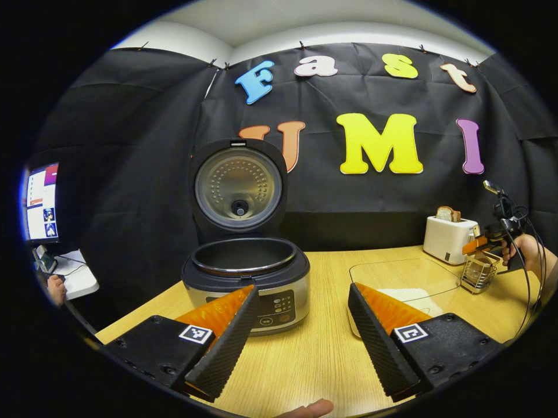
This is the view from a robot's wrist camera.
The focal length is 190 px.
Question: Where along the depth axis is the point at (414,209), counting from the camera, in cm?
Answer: 55.8 cm from the camera.

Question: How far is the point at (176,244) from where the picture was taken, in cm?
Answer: Roughly 80.5 cm.

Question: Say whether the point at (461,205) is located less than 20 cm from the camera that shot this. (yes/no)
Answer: No

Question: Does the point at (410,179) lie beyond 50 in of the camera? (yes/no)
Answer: No

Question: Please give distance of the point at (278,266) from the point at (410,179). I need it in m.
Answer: That's roughly 0.608 m.

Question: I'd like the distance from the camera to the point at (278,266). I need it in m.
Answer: Roughly 0.248 m.

